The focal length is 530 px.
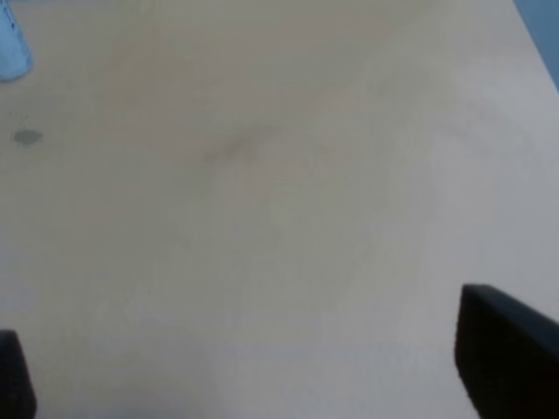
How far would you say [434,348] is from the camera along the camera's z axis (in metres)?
0.31

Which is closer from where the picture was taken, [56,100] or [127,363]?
[127,363]

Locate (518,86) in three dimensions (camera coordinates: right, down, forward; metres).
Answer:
(0.184, -0.105, 0.425)

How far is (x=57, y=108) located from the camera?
0.42 metres

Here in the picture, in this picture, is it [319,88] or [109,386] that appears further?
[319,88]

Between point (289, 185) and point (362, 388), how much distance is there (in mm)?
148

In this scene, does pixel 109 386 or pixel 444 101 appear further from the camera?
pixel 444 101

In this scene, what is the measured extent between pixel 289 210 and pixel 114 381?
0.15m

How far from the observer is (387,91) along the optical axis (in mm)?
426

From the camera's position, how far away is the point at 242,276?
340 millimetres

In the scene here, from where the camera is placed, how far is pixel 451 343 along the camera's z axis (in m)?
0.31

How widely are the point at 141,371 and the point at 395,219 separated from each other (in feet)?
0.61

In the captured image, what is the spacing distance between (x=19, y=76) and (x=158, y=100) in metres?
0.12

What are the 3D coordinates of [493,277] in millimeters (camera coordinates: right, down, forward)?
(130, 35, 335)

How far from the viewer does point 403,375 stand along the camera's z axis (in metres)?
0.30

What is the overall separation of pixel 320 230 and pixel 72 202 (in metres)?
0.17

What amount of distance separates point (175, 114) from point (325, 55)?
13.6cm

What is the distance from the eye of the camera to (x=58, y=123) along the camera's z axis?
1.356 ft

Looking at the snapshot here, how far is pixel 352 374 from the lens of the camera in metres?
0.30

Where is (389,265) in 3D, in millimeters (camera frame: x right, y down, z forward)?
(67, 29, 342)

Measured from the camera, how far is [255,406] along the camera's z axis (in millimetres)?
296
